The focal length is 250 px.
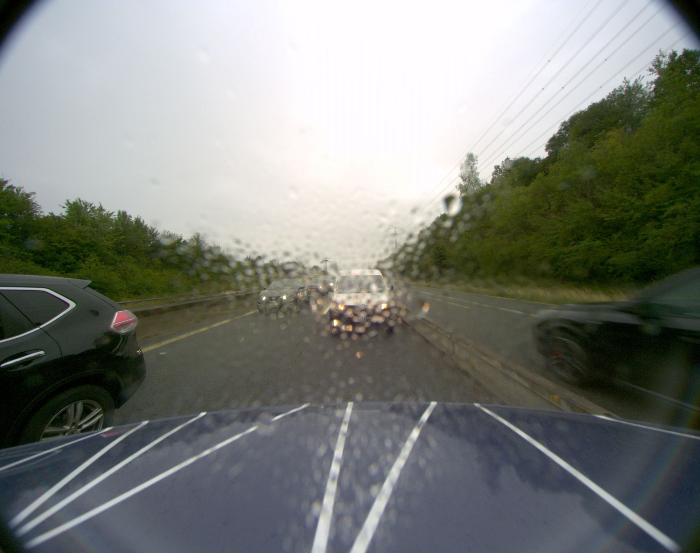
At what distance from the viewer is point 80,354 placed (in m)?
2.21

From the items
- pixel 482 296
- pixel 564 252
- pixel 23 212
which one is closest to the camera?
pixel 564 252

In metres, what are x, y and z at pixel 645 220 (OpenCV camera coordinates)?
(13.14, -2.62, 10.97)

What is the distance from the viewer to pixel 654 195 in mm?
10399

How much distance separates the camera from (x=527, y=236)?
2042 centimetres

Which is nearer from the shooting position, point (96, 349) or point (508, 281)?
point (96, 349)

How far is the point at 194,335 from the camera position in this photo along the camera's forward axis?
779 centimetres

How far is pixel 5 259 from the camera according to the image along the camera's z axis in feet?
74.0

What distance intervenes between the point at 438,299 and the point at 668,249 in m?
9.45

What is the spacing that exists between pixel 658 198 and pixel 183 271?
5450 cm

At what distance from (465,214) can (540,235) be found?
21.7 m

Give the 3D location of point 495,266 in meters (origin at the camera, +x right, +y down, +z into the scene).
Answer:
(12.20, -1.07, 20.73)

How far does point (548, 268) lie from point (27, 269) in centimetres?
4332

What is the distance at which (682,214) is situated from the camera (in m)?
8.93

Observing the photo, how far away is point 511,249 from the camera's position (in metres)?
19.0

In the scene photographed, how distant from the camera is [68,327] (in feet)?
6.98

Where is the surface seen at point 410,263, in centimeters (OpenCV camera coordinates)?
(1281, -345, 5318)

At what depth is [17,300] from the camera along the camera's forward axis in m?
1.96

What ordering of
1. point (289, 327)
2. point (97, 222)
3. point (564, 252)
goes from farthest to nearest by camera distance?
point (97, 222) > point (564, 252) > point (289, 327)

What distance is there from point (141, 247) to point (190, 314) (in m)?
39.7

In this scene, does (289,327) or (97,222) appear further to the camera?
(97,222)

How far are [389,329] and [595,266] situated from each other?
491 inches

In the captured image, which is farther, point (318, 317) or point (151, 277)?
point (151, 277)
